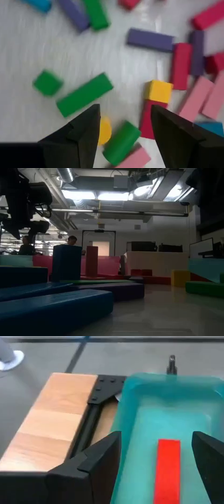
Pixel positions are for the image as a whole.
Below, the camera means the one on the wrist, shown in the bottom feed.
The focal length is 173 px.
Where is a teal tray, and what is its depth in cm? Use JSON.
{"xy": [140, 413], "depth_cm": 27.3}
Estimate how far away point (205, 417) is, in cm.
25.5
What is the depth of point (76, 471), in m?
0.060
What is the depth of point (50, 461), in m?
0.256
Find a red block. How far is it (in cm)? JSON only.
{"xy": [168, 469], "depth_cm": 20.8}
